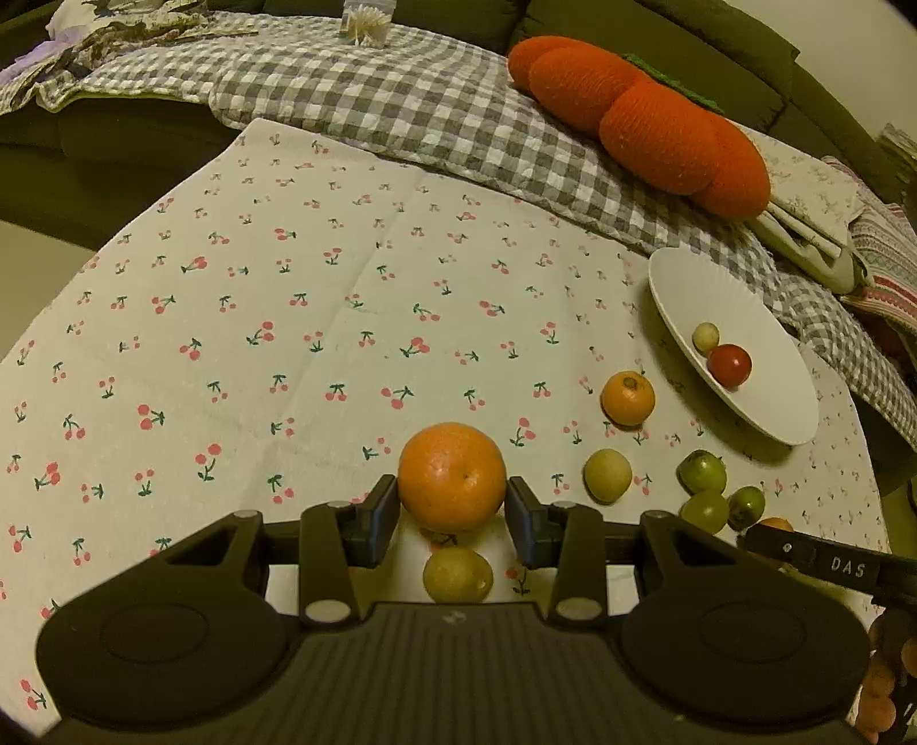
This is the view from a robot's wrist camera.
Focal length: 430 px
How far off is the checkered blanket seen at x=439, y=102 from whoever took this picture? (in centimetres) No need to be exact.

35 cm.

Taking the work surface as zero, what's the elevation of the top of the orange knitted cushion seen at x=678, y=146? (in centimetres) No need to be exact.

15 cm.

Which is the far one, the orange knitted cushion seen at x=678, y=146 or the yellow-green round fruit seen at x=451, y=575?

The orange knitted cushion.

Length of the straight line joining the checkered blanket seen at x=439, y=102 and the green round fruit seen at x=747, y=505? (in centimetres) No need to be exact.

43 cm.

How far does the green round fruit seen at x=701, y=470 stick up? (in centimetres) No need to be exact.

2 cm.

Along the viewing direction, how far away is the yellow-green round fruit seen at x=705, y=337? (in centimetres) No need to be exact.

32 cm.

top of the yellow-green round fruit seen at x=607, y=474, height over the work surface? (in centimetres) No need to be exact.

2 cm.

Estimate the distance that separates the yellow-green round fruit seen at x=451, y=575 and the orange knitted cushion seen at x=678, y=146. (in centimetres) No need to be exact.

41 cm.

